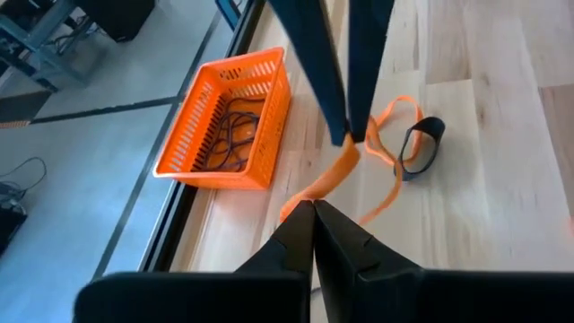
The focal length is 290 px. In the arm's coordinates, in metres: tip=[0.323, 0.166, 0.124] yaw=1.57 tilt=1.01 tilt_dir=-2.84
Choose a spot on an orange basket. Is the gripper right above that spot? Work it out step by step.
Orange basket: at (202, 147)
Where the gripper would land: (381, 283)
Offset right in the picture ≈ -0.168 m
Offset up in the picture ≈ 0.156 m
Picture right, in the arm's axes = (cos(yaw), sin(yaw)) = (cos(1.57), sin(1.57)) = (0.001, 1.000)
Picture up, in the arm's axes = (-sin(yaw), cos(yaw)) = (-1.000, 0.001)
Move = offset right × picture right + offset up × picture up = -0.168 × (0.001, 1.000) + 0.156 × (-1.000, 0.001) = (-0.156, -0.168) m
Target = tip + move = (0.323, 0.166) + (-0.156, -0.168) = (0.167, -0.002) m
Distance to move = √((-0.156)² + (-0.168)²) = 0.229 m
Lined up (within 0.02 m)? 0.229 ≥ 0.02, so no
